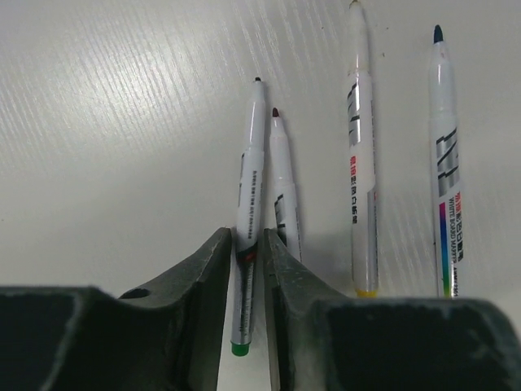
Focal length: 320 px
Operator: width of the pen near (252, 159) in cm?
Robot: roughly 1.0 cm
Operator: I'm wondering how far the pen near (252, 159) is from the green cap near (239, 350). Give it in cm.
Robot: roughly 9.4 cm
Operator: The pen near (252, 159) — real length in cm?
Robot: roughly 13.1 cm
